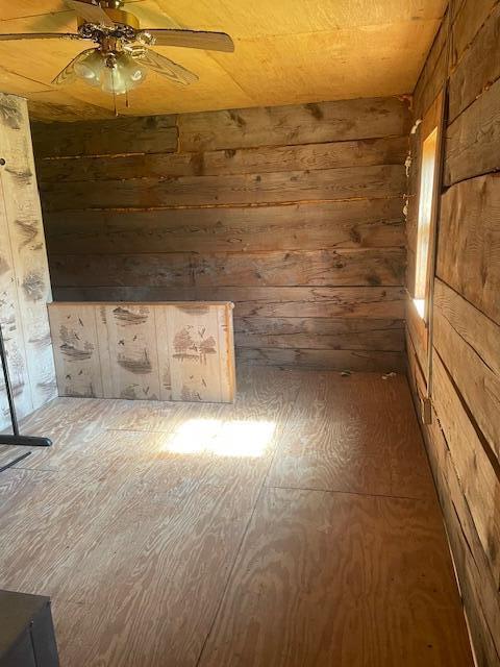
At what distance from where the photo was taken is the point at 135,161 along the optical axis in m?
4.20

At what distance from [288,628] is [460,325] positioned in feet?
3.74

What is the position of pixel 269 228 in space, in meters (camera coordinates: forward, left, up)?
(4.06, -0.16, 0.88)

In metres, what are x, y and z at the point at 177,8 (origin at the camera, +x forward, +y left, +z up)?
(1.97, 0.29, 1.32)

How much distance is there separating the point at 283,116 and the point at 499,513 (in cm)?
345

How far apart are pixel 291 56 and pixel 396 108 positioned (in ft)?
4.45

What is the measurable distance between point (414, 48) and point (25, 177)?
8.53ft

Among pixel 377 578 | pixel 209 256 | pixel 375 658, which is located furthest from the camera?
pixel 209 256

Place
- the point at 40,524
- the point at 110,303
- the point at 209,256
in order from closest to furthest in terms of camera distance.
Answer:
the point at 40,524 < the point at 110,303 < the point at 209,256

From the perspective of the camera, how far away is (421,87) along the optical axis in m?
3.04

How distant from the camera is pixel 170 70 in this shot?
221 centimetres

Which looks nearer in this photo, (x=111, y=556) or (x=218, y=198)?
(x=111, y=556)

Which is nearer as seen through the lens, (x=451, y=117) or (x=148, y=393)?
(x=451, y=117)

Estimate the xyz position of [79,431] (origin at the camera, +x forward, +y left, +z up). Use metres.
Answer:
(3.12, 1.10, -0.63)

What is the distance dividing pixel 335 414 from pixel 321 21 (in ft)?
7.36

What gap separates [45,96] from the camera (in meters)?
3.36

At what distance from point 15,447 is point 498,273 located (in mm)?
2801

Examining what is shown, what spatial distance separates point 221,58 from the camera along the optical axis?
2652 mm

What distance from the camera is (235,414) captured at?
10.9ft

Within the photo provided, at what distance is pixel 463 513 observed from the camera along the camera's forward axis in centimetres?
163

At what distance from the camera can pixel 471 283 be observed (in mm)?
1492

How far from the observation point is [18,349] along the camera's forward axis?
3359 mm

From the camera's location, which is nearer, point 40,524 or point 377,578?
point 377,578
